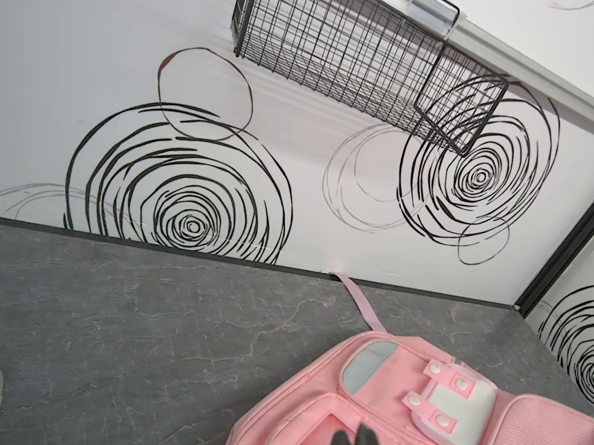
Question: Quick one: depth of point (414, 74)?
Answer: 50.7 cm

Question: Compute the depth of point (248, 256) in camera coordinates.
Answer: 66.9 cm

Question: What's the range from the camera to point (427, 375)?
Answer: 41.9 cm

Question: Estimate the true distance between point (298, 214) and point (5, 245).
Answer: 37.4 cm

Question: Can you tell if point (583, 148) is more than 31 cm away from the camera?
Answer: Yes

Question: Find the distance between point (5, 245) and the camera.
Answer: 50.7 cm

